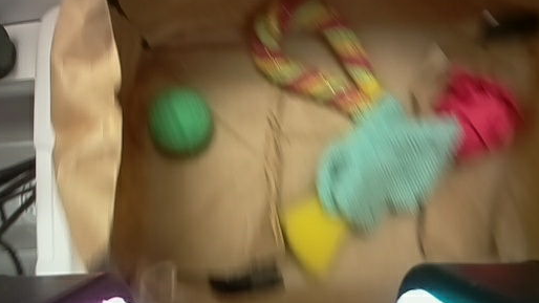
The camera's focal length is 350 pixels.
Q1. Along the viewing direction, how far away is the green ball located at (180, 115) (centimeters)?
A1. roughly 20.9 centimeters

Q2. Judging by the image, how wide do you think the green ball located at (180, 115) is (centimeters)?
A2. roughly 3.9 centimeters

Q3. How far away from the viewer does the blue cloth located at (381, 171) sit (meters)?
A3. roughly 0.192 meters

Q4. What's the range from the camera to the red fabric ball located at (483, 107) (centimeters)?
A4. roughly 18.8 centimeters

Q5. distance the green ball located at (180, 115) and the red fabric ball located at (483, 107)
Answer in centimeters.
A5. roughly 17.5 centimeters

